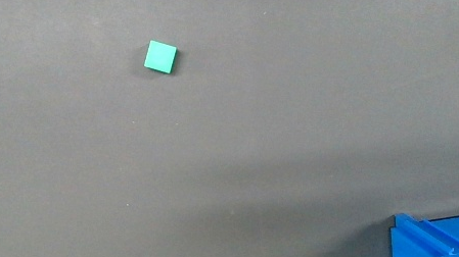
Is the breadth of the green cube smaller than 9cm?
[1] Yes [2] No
[1] Yes
